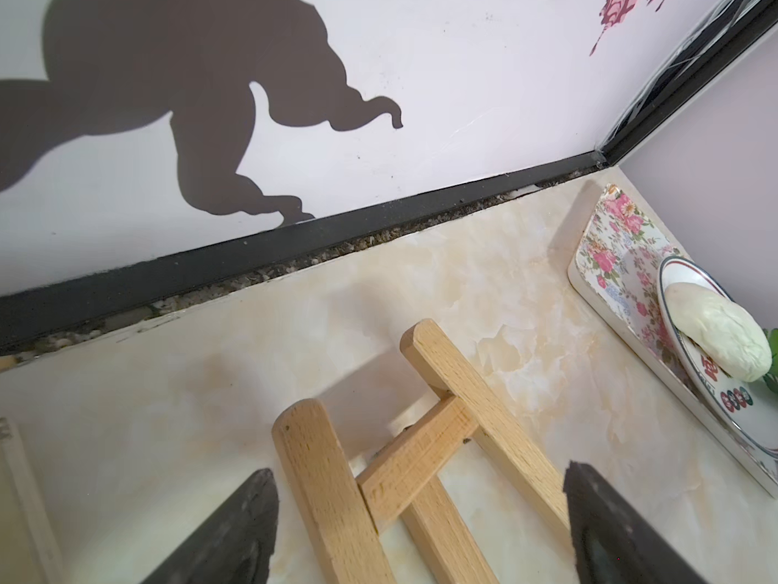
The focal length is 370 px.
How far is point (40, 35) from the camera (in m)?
0.109
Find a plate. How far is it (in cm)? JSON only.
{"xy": [753, 409], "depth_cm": 38.7}
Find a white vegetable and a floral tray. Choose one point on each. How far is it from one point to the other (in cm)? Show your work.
White vegetable: at (709, 317), depth ≈ 35.3 cm
Floral tray: at (624, 246), depth ≈ 43.1 cm
Difference in the image plane ≈ 8.0 cm
Depth difference = 43.1 − 35.3 = 7.8 cm
Straight-line distance = √(difference in the image plane² + depth difference²) = √(8.0² + 7.8²) = 11.2 cm
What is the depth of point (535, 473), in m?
0.188
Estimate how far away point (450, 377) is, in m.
0.189
